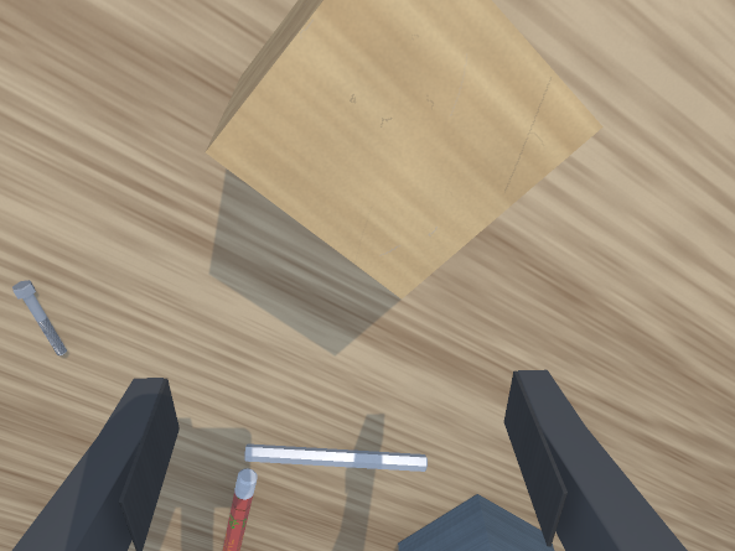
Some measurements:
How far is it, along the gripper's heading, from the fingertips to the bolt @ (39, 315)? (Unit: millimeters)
83

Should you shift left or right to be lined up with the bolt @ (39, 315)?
left

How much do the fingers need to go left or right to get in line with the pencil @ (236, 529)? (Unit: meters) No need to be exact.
left 0.05

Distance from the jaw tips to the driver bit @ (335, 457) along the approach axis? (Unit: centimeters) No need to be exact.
9

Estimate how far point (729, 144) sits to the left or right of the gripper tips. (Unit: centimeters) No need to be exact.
right 12

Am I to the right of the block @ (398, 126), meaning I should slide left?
no

